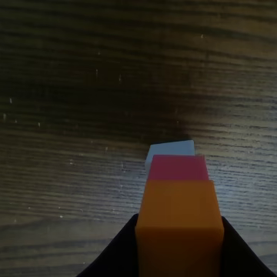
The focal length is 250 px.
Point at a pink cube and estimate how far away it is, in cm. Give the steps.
Position in the image: (177, 167)
Edge pixels: (150, 166), (206, 167)
Span in the image = √((206 − 150)² + (167 − 166)²) = 56 px
Real span ≈ 2.5 cm
Distance from the camera = focal length × real span / span in the image = 250 × 2.5 / 56 = 11.2 cm
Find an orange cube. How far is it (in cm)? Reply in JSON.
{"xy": [179, 219], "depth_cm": 7.8}
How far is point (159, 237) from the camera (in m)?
0.076
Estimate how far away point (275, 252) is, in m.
0.176
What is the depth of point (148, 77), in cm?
13.9
